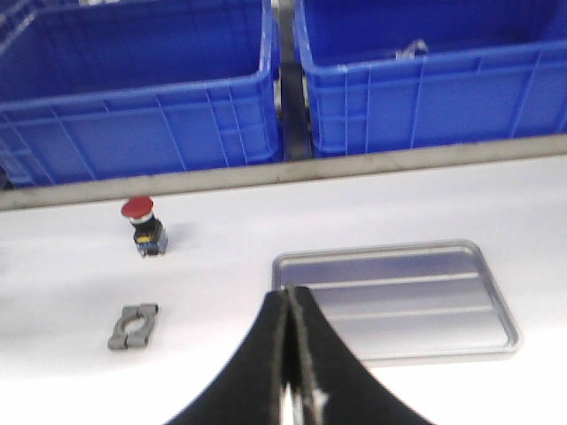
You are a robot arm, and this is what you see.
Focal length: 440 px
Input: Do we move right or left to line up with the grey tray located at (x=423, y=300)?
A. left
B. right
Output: B. right
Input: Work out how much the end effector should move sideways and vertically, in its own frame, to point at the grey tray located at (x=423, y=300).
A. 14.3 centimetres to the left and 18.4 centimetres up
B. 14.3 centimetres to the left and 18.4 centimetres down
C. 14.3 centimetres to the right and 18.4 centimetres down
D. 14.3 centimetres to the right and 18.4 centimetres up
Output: C. 14.3 centimetres to the right and 18.4 centimetres down
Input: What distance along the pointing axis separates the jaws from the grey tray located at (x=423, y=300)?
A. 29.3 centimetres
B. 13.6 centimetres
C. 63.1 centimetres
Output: A. 29.3 centimetres
